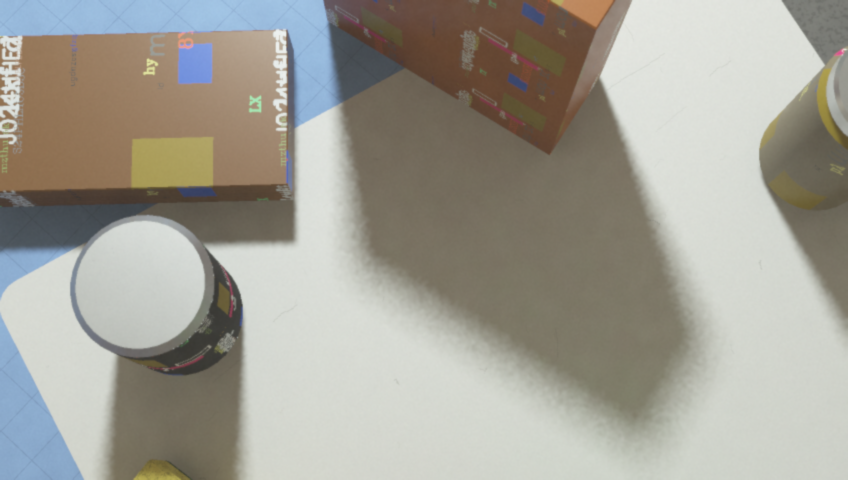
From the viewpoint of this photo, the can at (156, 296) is 62 cm away.
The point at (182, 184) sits 70 cm from the camera.
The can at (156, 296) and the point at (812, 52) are 43 cm apart.
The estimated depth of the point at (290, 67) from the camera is 73 cm.
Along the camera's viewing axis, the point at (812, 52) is 76 cm out.
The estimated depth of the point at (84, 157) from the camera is 71 cm.
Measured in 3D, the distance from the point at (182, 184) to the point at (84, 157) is 6 cm.
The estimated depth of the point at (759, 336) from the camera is 72 cm.
